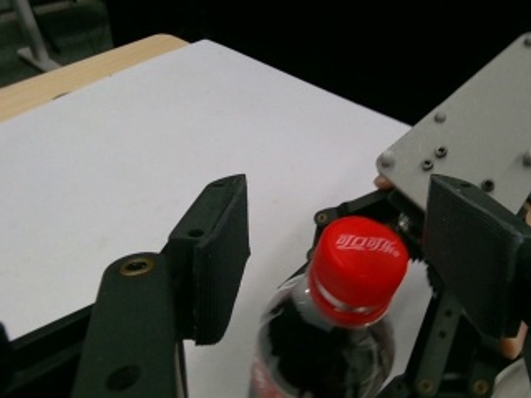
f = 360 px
The red cap located at column 360, row 256 is approximately 3.0 cm in width.
Measured from the camera, the bottle located at column 324, row 350 is 13.4 cm away.
